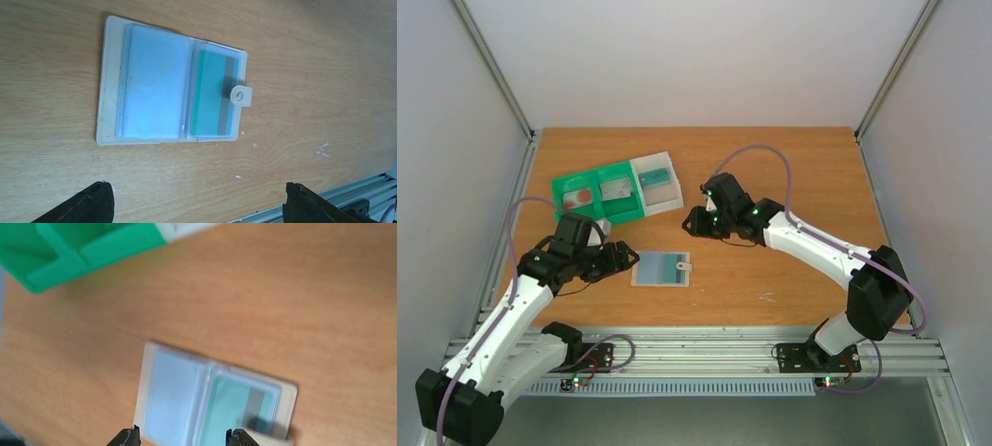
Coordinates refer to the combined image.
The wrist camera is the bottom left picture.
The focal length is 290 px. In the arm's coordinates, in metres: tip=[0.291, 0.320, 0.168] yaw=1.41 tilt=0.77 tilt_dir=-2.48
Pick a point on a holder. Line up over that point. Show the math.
Holder: pixel (168, 410)
Where the gripper would land: (299, 392)
Offset right in the image ≈ -0.123 m
Offset up in the image ≈ -0.025 m
Image right, in the arm's axes = (cos(yaw), sin(yaw)) = (cos(1.41), sin(1.41)) = (0.160, 0.987)
Image up, in the arm's axes = (-sin(yaw), cos(yaw)) = (-0.987, 0.160)
Move = offset right * image right + offset up * image up = -0.123 * (0.160, 0.987) + (-0.025) * (-0.987, 0.160) = (0.005, -0.125) m
New position = tip + move = (0.291, 0.320) + (0.005, -0.125) = (0.296, 0.195) m
Distance to move = sqrt(0.005^2 + (-0.125)^2) = 0.125 m
Lined up to begin with (within 0.02 m)? 0.125 >= 0.02, so no
